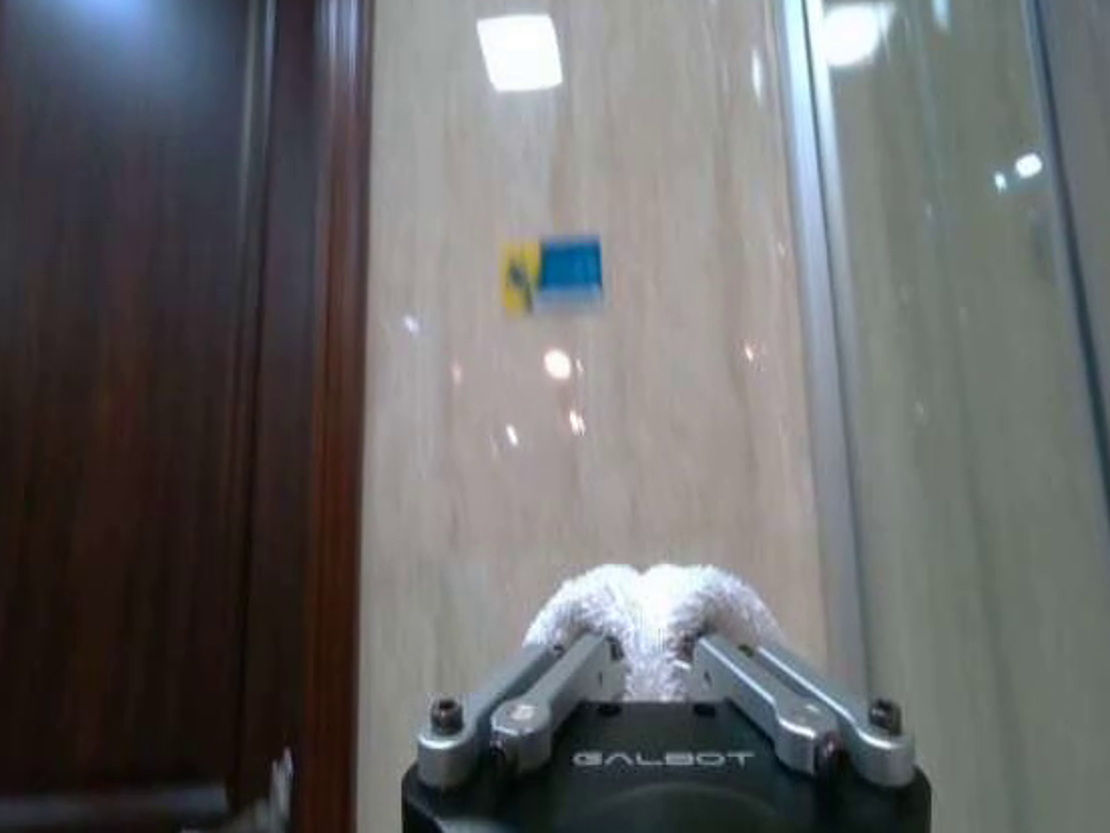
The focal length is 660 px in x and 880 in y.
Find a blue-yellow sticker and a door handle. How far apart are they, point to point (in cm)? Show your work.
Blue-yellow sticker: pixel (555, 271), depth ≈ 77.5 cm
Door handle: pixel (265, 823), depth ≈ 76.1 cm
Gap across the image ≈ 59.2 cm
Depth gap = 77.5 - 76.1 = 1.4 cm
Straight-line distance = √(gap across the image² + depth gap²) = √(59.2² + 1.4²) = 59.2 cm
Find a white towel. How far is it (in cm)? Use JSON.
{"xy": [653, 613], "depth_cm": 18.0}
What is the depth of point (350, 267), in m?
0.769
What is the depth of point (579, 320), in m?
0.764
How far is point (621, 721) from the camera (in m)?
0.143
